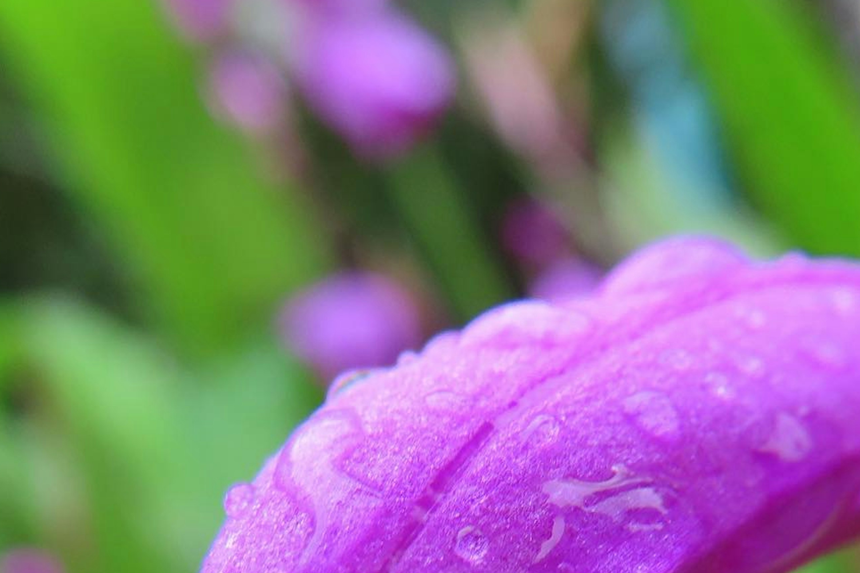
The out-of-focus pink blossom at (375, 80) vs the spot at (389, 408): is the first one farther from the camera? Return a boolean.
True
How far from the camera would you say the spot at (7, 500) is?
15.0 cm.
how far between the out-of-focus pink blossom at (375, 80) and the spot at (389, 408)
12.6 cm.
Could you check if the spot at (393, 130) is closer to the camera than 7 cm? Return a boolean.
False
